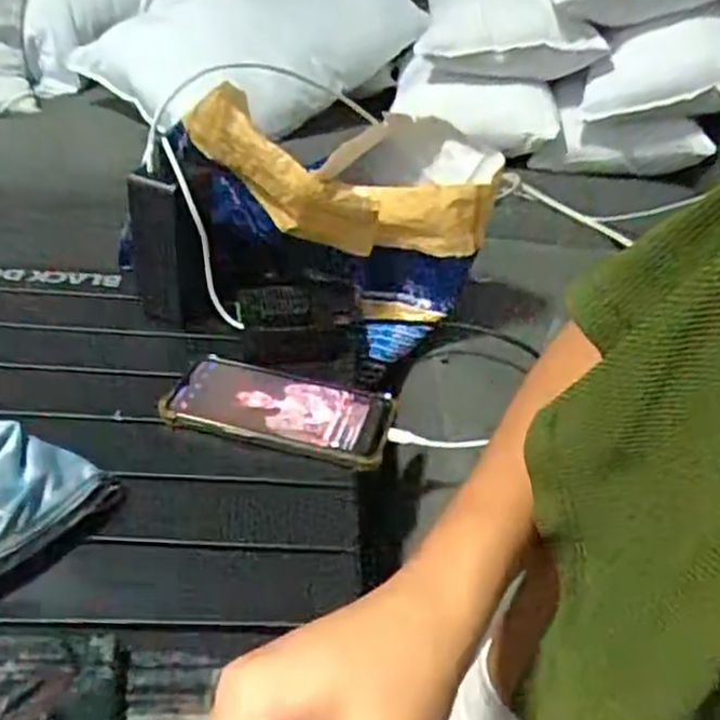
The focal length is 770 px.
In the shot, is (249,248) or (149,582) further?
(249,248)

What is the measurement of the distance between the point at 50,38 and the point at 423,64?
27.21 inches

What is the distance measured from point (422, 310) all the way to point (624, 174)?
0.660 metres

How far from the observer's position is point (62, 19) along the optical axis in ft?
4.477

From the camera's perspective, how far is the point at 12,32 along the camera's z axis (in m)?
1.228

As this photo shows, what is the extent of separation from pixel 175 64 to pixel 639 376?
127.7cm

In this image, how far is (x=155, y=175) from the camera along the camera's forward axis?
631 millimetres

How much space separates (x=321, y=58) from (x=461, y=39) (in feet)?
0.703

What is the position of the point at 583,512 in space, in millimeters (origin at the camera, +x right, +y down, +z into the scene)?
(79, 54, 271)

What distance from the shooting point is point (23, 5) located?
130.1 cm

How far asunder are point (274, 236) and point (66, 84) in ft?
2.665

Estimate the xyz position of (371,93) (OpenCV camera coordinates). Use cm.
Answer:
(2.1, -47.1, 136.3)

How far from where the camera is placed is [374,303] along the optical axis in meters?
0.743

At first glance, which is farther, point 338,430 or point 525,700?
point 338,430

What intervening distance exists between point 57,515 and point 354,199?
0.356 meters

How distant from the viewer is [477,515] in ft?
0.947

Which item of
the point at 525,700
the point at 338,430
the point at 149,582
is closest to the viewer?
the point at 525,700

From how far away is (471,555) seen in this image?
0.886 ft

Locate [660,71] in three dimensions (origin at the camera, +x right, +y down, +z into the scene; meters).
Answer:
(0.432, -0.415, 1.112)

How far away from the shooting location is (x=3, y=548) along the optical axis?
425mm

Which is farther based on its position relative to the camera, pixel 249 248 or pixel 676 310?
pixel 249 248

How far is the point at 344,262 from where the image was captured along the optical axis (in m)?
0.738

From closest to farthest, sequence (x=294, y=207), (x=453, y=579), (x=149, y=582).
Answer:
(x=453, y=579) → (x=149, y=582) → (x=294, y=207)
